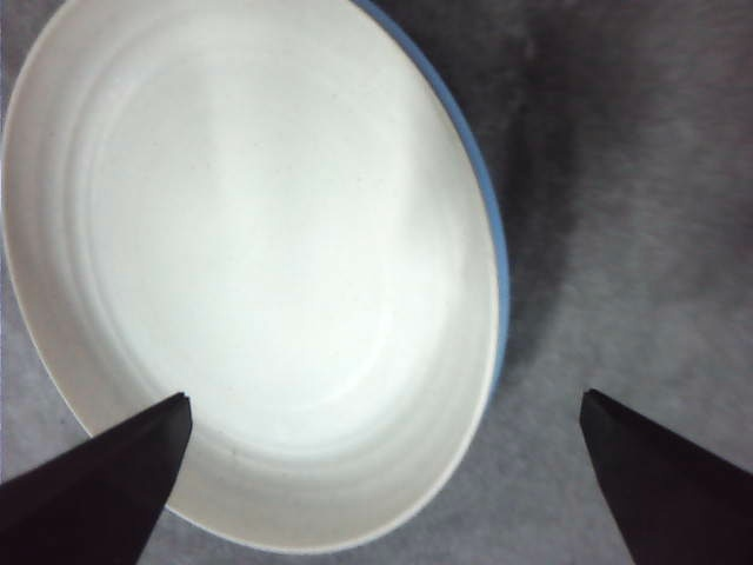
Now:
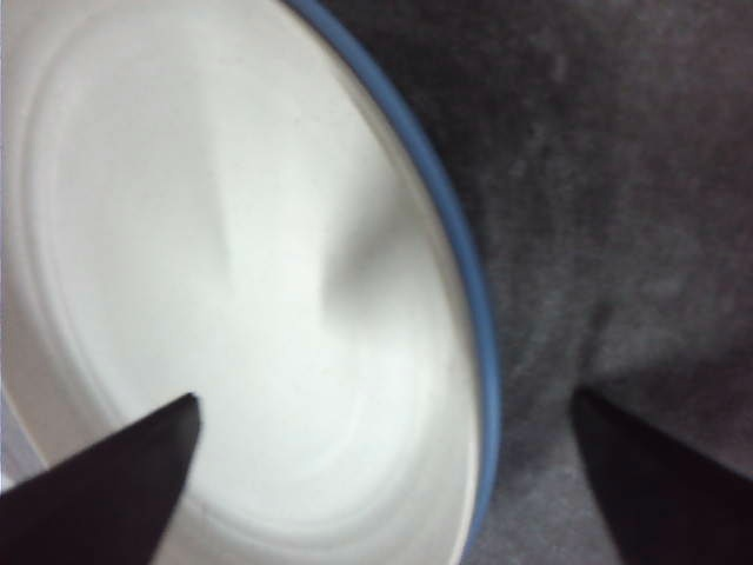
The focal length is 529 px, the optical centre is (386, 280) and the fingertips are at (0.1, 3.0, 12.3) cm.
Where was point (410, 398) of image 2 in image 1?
[427, 309]
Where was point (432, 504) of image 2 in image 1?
[451, 391]
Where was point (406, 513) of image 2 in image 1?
[428, 407]
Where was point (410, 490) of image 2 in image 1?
[430, 386]
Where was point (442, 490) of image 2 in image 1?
[460, 377]
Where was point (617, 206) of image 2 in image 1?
[576, 143]
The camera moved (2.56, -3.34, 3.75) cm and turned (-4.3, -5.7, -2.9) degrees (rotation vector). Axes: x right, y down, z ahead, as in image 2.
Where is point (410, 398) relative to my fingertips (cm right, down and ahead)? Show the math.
Match in image 1: (427, 309)
Lens distortion: small
With the camera's turn undone = (427, 309) rotated by (4.3, 5.7, 2.9) degrees = (480, 273)
Shift in y = 273 − 398 = -125 px
Pixels from centre = 273 − 280 = -7 px
Depth = (focal length × move down − pixels from centre × move ahead) / shift = (529 × (-3.34) − (-7) × 3.75) / (-125) = (-1766.86 − (-26.25)) / (-125) = -1740.61 / (-125) = 13.9 cm
Right of the camera = (x − centre x) × depth / focal length = (410 − 386) × 13.9 / 529 = 0.6 cm
Down from the camera = (y − centre y) × depth / focal length = (398 − 280) × 13.9 / 529 = 3.1 cm
From the fingertips = (right, down, depth) − fingertips = (0.6, 3.1, 13.9) − (0.1, 3.0, 12.3) = (0.5, 0.1, 1.6) cm
Between the fingers? maybe
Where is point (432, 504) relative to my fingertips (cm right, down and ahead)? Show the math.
Match in image 1: (451, 391)
Lens distortion: small
With the camera's turn undone = (451, 391) rotated by (4.3, 5.7, 2.9) degrees = (499, 356)
Shift in y = 356 − 504 = -148 px
Pixels from centre = 356 − 280 = 76 px
Depth = (focal length × move down − pixels from centre × move ahead) / shift = (529 × (-3.34) − 76 × 3.75) / (-148) = (-1766.86 − 285) / (-148) = -2051.86 / (-148) = 13.9 cm
Right of the camera = (x − centre x) × depth / focal length = (432 − 386) × 13.9 / 529 = 1.2 cm
Down from the camera = (y − centre y) × depth / focal length = (504 − 280) × 13.9 / 529 = 5.9 cm
From the fingertips = (right, down, depth) − fingertips = (1.2, 5.9, 13.9) − (0.1, 3.0, 12.3) = (1.1, 2.9, 1.6) cm
Between the fingers? no
